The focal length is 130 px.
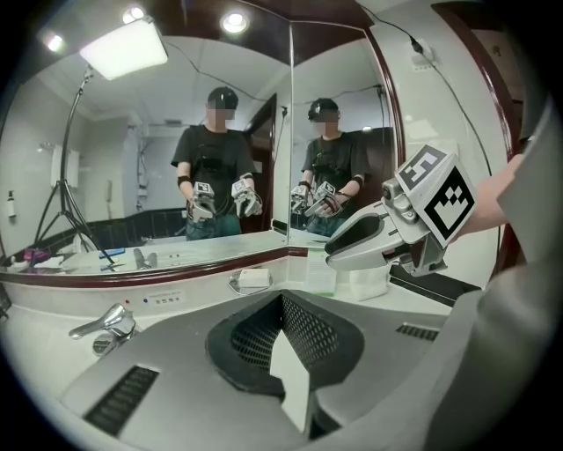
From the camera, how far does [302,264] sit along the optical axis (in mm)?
415

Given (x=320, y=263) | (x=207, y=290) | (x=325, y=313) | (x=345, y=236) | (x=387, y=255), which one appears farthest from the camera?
(x=320, y=263)

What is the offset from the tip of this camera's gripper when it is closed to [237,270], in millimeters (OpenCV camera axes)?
(-117, 71, 221)

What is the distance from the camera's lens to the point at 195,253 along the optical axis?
25.00 inches

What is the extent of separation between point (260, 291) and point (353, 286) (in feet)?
0.958

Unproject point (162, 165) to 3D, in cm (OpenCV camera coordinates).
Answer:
(-180.6, -92.1, 156.9)

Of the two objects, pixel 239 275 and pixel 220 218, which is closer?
pixel 239 275

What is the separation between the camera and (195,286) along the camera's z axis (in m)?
0.281

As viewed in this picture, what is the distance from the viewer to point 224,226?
93.3cm

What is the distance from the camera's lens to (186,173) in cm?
70.8

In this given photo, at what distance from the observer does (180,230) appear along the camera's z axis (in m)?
2.004

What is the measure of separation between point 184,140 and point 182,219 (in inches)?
67.18

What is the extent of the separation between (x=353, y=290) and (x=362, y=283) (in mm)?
38

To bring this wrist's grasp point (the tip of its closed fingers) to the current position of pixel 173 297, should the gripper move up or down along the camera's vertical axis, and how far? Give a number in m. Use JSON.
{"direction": "down", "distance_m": 0.129}

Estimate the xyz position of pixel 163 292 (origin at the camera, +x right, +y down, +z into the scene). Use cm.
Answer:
(-27.7, 16.6, 23.8)

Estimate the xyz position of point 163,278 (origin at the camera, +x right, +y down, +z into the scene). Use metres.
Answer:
(-0.265, 0.127, 0.236)

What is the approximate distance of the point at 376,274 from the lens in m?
0.349

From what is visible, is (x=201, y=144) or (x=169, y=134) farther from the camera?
(x=169, y=134)

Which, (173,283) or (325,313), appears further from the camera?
(173,283)

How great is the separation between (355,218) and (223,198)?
34.17 inches

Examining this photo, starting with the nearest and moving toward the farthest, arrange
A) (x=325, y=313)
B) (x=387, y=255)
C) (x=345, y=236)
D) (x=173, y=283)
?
(x=325, y=313), (x=387, y=255), (x=345, y=236), (x=173, y=283)

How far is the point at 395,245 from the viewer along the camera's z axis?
11.0 cm

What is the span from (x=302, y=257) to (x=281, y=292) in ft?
1.062

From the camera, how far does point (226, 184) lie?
869mm

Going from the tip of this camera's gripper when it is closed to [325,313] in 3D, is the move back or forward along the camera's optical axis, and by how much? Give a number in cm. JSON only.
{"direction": "back", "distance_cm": 4.3}

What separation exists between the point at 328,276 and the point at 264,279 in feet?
0.646

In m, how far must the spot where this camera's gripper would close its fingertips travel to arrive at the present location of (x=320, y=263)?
0.300
